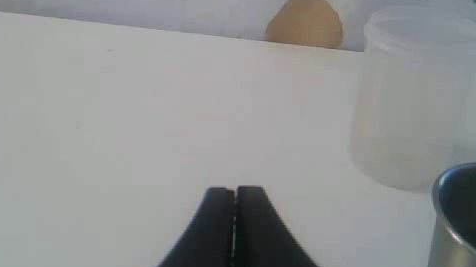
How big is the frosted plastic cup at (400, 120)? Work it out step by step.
Physical size ≈ 16.1 cm
Edges: (380, 182), (436, 11)
Size in pixels = √((436 − 380)² + (182 − 11)²) = 180 px
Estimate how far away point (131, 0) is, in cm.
74.5
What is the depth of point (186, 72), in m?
0.629
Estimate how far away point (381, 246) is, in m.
0.380
